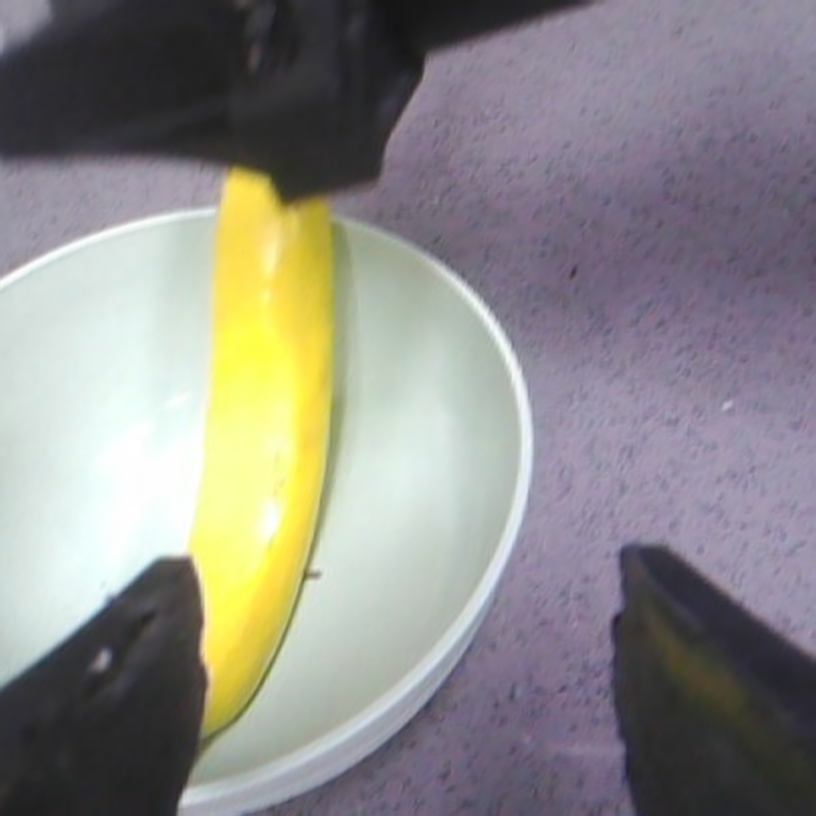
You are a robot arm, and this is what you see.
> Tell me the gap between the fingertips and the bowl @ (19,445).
~10.1 in
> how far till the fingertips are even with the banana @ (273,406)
~7.7 in
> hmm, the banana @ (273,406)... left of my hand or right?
Left
